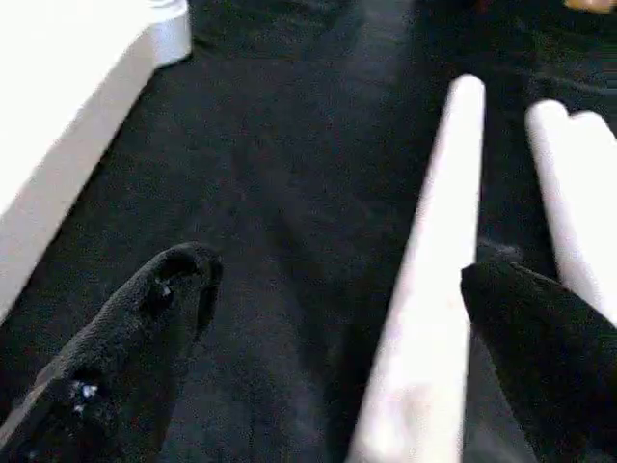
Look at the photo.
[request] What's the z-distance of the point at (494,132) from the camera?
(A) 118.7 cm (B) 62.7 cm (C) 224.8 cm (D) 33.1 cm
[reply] D
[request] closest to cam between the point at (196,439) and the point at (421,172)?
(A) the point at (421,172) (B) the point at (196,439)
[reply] B
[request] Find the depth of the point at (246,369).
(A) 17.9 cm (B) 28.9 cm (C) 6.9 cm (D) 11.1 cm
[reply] A
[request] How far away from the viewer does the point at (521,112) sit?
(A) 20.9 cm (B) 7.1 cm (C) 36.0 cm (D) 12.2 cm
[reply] C
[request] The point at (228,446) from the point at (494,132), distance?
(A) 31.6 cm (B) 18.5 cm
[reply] A
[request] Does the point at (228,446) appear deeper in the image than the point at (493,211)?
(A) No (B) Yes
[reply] A
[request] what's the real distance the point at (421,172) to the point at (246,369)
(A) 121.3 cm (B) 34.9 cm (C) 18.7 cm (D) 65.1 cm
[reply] C
